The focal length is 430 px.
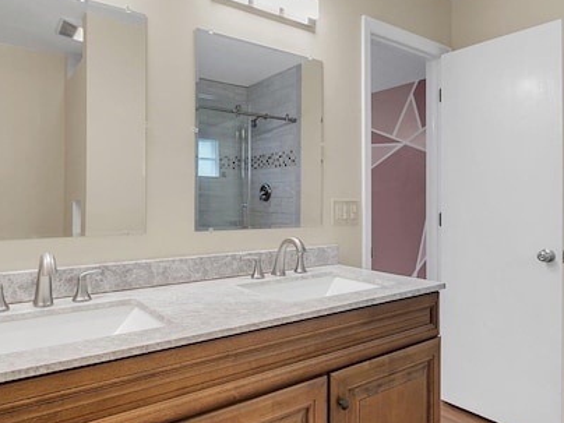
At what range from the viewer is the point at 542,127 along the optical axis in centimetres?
212

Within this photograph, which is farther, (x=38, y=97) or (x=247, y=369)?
(x=38, y=97)

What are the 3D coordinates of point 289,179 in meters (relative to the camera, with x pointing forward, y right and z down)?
(1.92, 0.03, -0.14)

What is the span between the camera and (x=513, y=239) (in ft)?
7.40

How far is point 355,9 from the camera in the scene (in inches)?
84.5

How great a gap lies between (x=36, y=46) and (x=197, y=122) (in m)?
0.56

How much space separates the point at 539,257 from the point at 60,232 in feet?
6.91

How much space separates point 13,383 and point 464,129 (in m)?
2.40

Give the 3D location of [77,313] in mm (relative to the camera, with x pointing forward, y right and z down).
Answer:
(1233, -577, 285)

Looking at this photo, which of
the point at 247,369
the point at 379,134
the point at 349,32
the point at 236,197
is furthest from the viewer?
the point at 379,134

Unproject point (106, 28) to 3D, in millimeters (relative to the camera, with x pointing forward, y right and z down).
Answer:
(1450, -594, -621)

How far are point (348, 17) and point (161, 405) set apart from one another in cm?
190

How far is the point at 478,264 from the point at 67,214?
2062mm

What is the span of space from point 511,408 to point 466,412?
1.01ft

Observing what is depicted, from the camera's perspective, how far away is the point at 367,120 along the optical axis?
2.19 metres

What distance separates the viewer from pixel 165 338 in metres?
0.95

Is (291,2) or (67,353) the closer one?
(67,353)

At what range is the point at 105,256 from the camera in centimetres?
146

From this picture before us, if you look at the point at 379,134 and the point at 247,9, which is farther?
the point at 379,134

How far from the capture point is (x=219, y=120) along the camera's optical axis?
171 centimetres

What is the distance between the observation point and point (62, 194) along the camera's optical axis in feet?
4.56

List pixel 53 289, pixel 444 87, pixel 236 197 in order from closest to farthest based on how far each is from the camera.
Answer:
pixel 53 289, pixel 236 197, pixel 444 87

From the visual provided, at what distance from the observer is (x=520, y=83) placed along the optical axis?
2.21 metres
